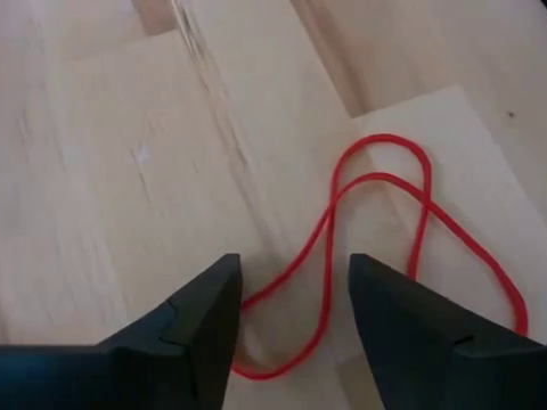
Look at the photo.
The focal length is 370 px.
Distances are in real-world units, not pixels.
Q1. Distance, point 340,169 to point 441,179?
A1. 34 millimeters

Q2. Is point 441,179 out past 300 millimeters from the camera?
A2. no

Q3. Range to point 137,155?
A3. 119 millimeters

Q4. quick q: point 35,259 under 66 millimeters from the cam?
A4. no

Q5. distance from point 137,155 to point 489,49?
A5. 133 millimeters

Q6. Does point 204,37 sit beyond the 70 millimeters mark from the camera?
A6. yes

